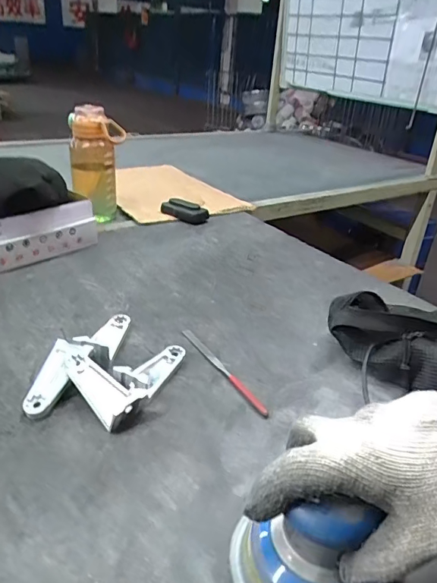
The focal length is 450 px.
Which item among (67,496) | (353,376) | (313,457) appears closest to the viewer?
(313,457)

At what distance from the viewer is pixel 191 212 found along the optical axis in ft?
3.15

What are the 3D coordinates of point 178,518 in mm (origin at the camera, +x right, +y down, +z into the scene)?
(-32, 182, 364)

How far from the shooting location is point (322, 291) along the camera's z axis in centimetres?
71.7

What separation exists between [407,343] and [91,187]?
0.71 meters

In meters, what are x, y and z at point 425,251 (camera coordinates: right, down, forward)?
(0.897, -0.173, 1.963)

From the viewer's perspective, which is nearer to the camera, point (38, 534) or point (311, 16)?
point (38, 534)

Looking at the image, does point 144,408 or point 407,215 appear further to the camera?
point 407,215

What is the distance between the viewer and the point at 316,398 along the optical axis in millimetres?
504

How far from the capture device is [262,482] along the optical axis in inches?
11.44

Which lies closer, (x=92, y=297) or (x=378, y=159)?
(x=92, y=297)

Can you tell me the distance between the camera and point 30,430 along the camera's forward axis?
434 mm

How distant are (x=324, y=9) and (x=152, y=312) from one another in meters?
1.46

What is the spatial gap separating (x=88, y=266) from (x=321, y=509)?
0.56 meters

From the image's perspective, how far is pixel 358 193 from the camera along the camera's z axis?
1335mm

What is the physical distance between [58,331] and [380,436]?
16.99 inches

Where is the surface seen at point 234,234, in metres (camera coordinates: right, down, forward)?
(0.032, -0.116, 0.916)

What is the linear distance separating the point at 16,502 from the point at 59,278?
0.39 m

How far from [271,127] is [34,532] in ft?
6.75

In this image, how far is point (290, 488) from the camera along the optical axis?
0.28 metres

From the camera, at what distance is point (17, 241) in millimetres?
706

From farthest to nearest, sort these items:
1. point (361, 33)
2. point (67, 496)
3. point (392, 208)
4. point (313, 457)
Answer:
point (392, 208), point (361, 33), point (67, 496), point (313, 457)

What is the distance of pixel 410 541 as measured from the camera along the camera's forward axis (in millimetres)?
258
